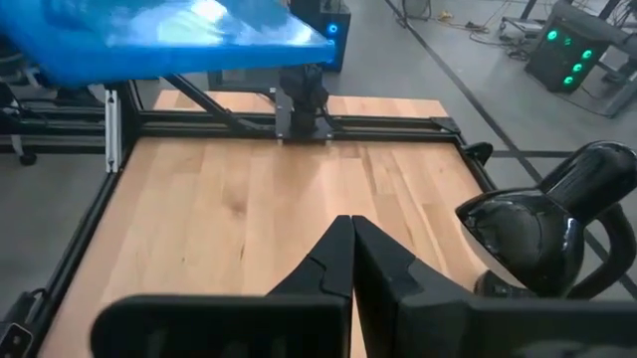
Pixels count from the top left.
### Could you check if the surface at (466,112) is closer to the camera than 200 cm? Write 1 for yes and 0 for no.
0

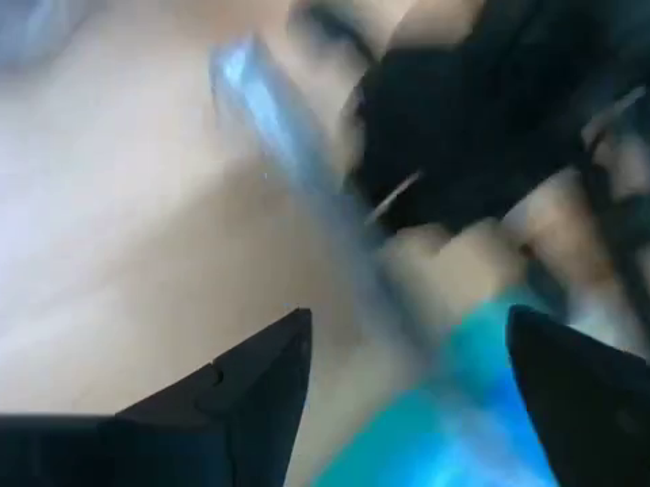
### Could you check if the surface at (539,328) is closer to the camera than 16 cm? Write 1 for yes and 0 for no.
1

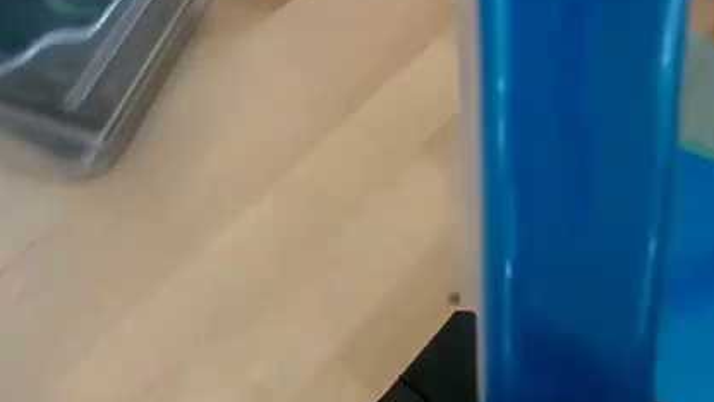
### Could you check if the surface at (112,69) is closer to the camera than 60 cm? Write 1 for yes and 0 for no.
1

